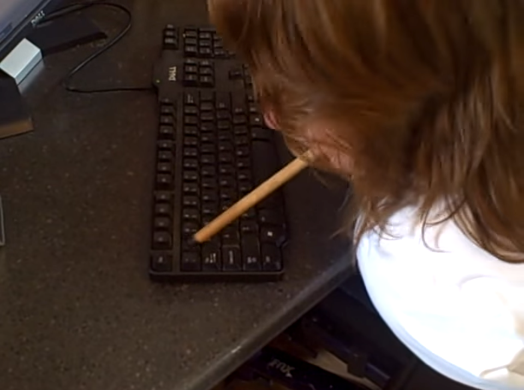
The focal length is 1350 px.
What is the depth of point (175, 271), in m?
1.658
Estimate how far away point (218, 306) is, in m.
1.651
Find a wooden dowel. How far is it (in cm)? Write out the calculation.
Position in the image: (252, 198)
Edge pixels: (195, 241), (309, 155)
Apparent size = √((309 - 195)² + (241 - 155)²) = 143 px
Real size ≈ 18.0 cm
Depth = focal length · real size / apparent size = 1350 · 18.0 / 143 = 169.9 cm
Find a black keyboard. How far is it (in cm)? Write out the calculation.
Position in the image: (210, 167)
Edge pixels: (195, 27), (223, 281)
Apparent size = √((223 - 195)² + (281 - 27)²) = 256 px
Real size ≈ 33.7 cm
Depth = focal length · real size / apparent size = 1350 · 33.7 / 256 = 177.7 cm
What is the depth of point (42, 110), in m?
1.904
